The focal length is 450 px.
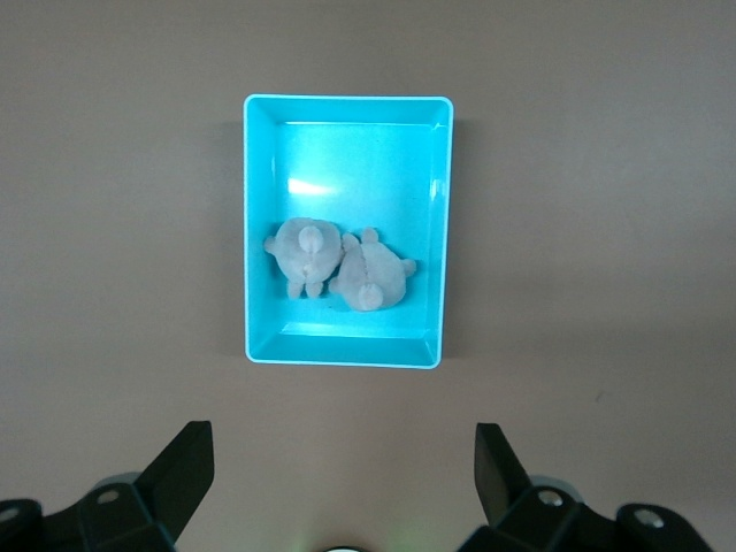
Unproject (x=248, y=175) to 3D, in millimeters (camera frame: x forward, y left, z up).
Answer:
(530, 146, 126)

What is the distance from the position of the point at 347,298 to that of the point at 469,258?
0.183m

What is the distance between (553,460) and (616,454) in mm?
95

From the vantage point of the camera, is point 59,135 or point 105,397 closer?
point 59,135

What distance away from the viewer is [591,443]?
0.664 meters

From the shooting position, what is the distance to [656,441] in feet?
2.166

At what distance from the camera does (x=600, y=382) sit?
0.650m

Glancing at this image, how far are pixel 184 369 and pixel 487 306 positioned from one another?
0.456 meters

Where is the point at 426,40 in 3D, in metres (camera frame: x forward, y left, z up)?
(0.589, -0.072, 0.319)

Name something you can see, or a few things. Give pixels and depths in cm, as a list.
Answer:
- container (345, 161): 61.5 cm
- toys (344, 263): 59.2 cm

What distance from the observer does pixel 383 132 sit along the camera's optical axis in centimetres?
60.9

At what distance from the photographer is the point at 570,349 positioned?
0.644 m

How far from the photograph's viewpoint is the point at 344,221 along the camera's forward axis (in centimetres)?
62.8

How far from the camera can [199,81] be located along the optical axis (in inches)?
23.78

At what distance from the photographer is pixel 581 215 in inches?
24.25

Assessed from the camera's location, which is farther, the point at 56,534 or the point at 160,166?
the point at 160,166

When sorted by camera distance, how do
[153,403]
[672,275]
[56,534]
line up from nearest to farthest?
[56,534] → [672,275] → [153,403]

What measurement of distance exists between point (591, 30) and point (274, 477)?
0.779 meters
